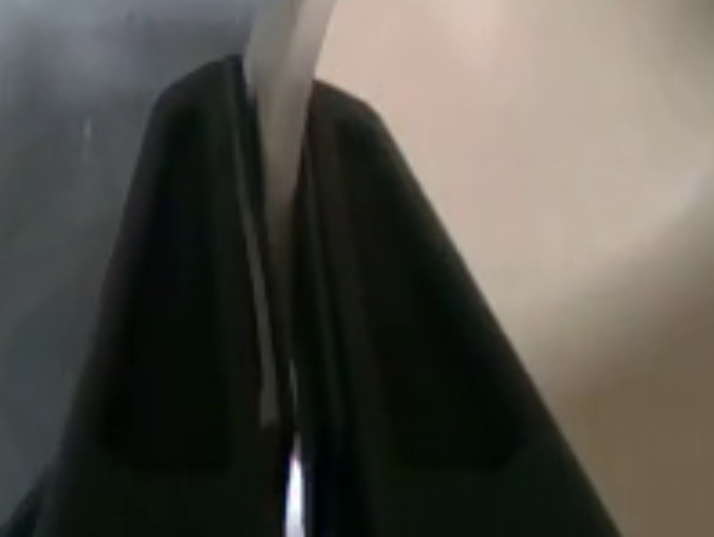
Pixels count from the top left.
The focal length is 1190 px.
Find the real distance, not the image one, between the surface at x=588, y=368 and the surface at x=570, y=281.
approximately 1.3 cm
Give me the depth of the surface at x=103, y=52.
approximately 63.5 cm
How far from the camera would you say the surface at x=570, y=281 is?
approximately 18.6 cm
